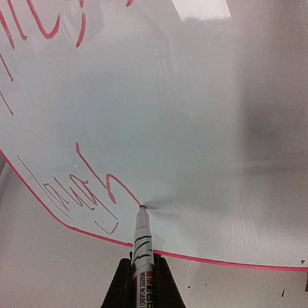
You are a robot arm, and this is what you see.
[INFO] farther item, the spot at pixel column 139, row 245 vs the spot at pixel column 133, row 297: The spot at pixel column 139, row 245
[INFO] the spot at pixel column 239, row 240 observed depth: 0.131 m
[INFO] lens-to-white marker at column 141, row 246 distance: 0.100 m
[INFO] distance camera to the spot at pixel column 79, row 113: 0.111 m
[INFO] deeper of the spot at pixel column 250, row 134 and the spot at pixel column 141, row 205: The spot at pixel column 141, row 205
